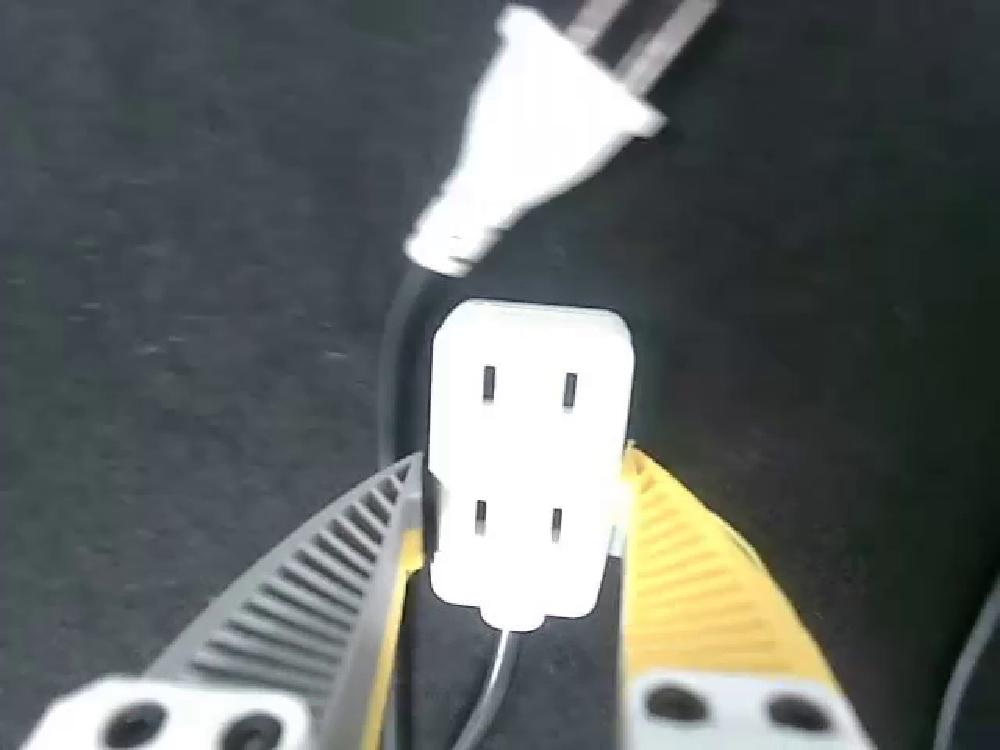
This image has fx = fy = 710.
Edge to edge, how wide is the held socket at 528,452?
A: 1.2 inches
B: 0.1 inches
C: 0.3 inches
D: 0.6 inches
A
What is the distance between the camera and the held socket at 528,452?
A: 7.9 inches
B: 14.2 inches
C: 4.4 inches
C
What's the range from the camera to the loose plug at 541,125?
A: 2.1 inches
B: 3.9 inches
B
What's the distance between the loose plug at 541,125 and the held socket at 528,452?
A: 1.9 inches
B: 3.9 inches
A
